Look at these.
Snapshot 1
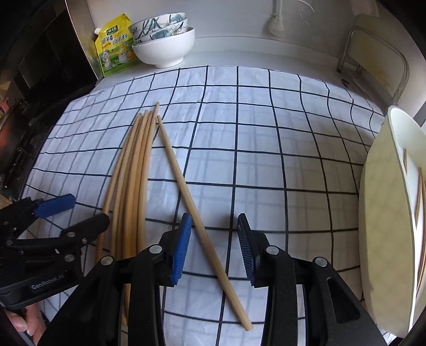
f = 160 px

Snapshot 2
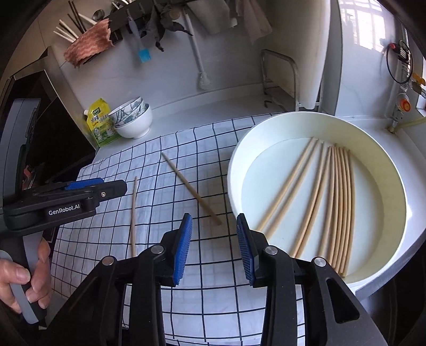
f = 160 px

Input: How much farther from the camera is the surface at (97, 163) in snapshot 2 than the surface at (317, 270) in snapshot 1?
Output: 15.5 inches.
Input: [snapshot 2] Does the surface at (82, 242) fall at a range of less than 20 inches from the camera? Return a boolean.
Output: True
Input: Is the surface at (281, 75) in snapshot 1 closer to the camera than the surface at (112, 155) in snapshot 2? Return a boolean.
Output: True
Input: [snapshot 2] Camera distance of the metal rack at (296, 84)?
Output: Approximately 10.5 inches.
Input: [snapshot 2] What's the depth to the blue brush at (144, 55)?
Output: Approximately 12.5 inches.
